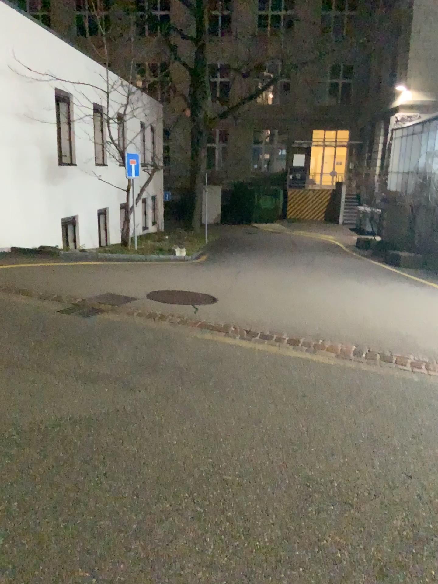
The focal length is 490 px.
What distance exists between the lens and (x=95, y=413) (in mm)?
3309

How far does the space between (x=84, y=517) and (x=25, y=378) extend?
1725 mm

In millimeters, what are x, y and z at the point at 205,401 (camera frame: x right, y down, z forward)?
(-95, 860, 3602)

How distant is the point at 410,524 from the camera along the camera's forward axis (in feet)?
7.99

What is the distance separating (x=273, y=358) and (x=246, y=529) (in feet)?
7.64

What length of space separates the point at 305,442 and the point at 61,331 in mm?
2844

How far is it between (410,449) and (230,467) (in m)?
1.20

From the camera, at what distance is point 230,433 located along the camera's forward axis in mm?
3172

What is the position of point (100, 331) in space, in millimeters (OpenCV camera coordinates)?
(-1210, 465, 4992)

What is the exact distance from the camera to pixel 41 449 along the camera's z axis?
2.85 meters

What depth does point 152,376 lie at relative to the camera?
157 inches

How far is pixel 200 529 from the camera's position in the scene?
7.54 feet

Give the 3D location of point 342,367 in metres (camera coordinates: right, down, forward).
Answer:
(1.13, 0.74, 4.42)

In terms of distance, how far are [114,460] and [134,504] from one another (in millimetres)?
402

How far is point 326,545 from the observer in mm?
2260

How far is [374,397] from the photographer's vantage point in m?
3.83

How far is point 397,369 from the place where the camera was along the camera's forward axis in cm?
441

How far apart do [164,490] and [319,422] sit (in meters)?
1.30
